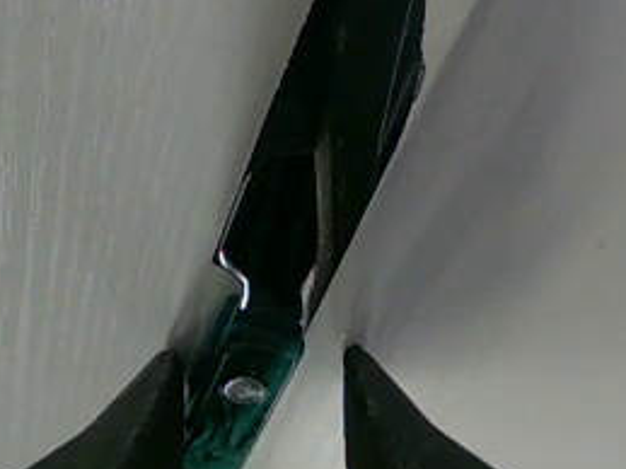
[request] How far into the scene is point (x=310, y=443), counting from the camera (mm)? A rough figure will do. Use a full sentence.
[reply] Point (x=310, y=443) sits 167 mm from the camera.
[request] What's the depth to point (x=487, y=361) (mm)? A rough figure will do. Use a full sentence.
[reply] Point (x=487, y=361) has a depth from the camera of 161 mm.
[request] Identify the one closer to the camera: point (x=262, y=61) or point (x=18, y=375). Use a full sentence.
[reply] Checking point (x=262, y=61) against point (x=18, y=375), the one with less depth is point (x=262, y=61).
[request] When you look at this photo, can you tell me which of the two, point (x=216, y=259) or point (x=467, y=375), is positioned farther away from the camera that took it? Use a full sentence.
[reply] Of the two, point (x=216, y=259) and point (x=467, y=375), the farther is point (x=467, y=375).
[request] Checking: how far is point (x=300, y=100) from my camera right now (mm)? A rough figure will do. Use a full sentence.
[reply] The distance from the camera to point (x=300, y=100) is 118 mm.
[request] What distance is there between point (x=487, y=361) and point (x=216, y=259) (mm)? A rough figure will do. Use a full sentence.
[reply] Measured in 3D, the distance from point (x=487, y=361) to point (x=216, y=259) is 52 mm.
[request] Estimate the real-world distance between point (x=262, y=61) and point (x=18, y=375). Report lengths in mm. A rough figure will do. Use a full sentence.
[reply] Point (x=262, y=61) and point (x=18, y=375) sit about 75 mm from each other.
